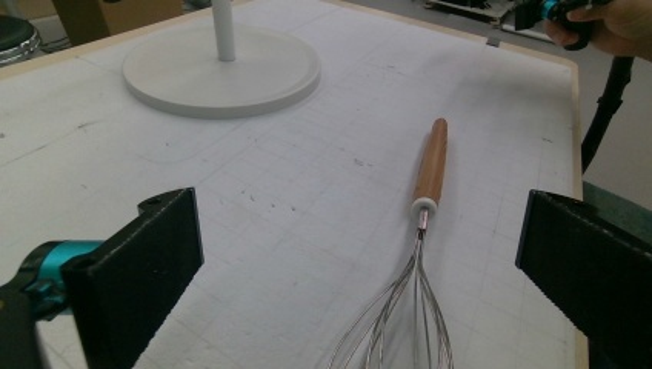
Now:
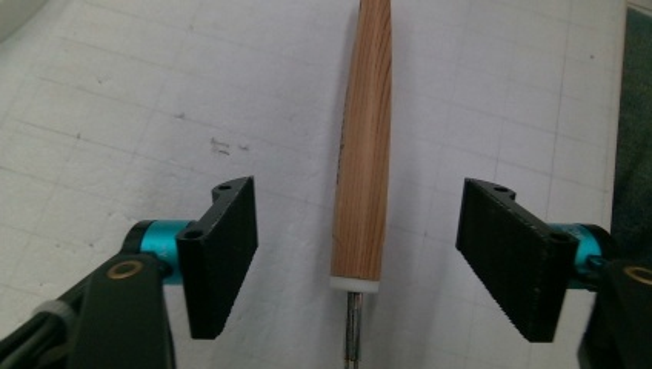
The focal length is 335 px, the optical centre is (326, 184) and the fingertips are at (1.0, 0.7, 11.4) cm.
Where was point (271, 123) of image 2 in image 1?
[384, 160]
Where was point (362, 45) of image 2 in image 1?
[433, 135]
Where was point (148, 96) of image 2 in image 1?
[328, 139]
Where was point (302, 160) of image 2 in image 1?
[397, 175]
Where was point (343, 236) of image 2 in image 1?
[421, 184]
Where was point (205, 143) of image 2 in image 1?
[351, 159]
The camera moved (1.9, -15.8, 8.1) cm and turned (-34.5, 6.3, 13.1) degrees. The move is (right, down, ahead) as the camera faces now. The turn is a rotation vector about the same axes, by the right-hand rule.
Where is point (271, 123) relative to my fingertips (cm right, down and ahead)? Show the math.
In image 1: (384, 160)
Lens distortion: small
With the camera's turn undone = (384, 160) rotated by (34.5, -6.3, -13.1) degrees = (320, -93)
Shift in y = -93 - 123 = -216 px
Pixels from centre = -93 - 184 = -277 px
Depth = (focal length · move down - pixels from centre · move ahead) / shift = (335 · (-15.8) - (-277) · 8.1) / (-216) = (-5293 - (-2243.7)) / (-216) = -3049.3 / (-216) = 14.1 cm
Right of the camera = (x - centre x) · depth / focal length = (271 - 326) · 14.1 / 335 = -2.3 cm
Down from the camera = (y - centre y) · depth / focal length = (123 - 184) · 14.1 / 335 = -2.6 cm
From the fingertips = (right, down, depth) - fingertips = (-2.3, -2.6, 14.1) - (1.0, 0.7, 11.4) = (-3.3, -3.3, 2.7) cm
Would closing now pinch that exact spot? no
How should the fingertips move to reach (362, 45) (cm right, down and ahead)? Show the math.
In image 1: (433, 135)
Lens distortion: small
With the camera's turn undone = (433, 135) rotated by (34.5, -6.3, -13.1) degrees = (377, -149)
Shift in y = -149 - 45 = -194 px
Pixels from centre = -149 - 184 = -333 px
Depth = (focal length · move down - pixels from centre · move ahead) / shift = (335 · (-15.8) - (-333) · 8.1) / (-194) = (-5293 - (-2697.3)) / (-194) = -2595.7 / (-194) = 13.4 cm
Right of the camera = (x - centre x) · depth / focal length = (362 - 326) · 13.4 / 335 = 1.4 cm
Down from the camera = (y - centre y) · depth / focal length = (45 - 184) · 13.4 / 335 = -5.6 cm
From the fingertips = (right, down, depth) - fingertips = (1.4, -5.6, 13.4) - (1.0, 0.7, 11.4) = (0.4, -6.3, 2.0) cm
Would closing now pinch that exact spot? no
